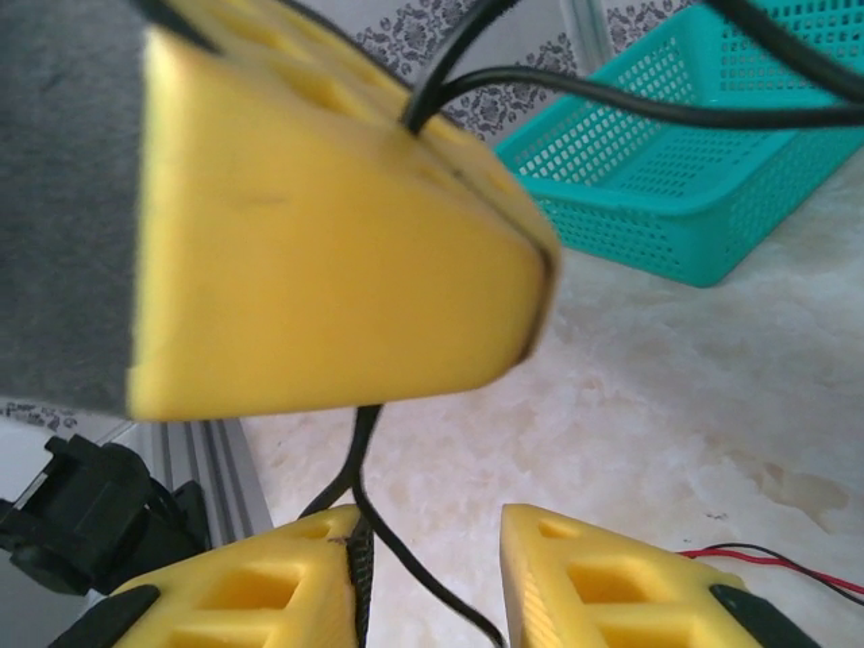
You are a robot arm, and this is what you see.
Estimate how much forward motion is left before the fingertips draw level with the teal basket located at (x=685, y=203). Answer: Around 26.6 cm
Is the target, the teal basket, left or right of where the fingers are? Answer: Right
